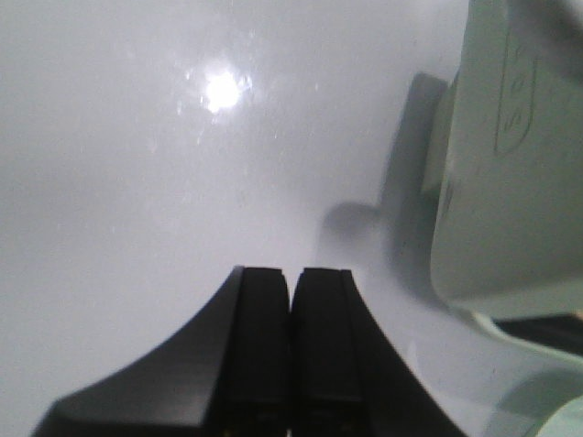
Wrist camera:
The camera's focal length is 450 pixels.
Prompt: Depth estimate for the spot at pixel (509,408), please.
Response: 34.0 cm

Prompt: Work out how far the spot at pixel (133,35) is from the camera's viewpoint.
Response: 33.1 cm

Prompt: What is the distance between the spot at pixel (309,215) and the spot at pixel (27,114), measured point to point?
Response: 20.3 cm

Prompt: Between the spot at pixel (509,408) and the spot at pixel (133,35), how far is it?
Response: 39.2 cm

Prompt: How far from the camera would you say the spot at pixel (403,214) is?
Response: 35.7 cm

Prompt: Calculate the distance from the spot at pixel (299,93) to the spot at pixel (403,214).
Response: 12.8 cm

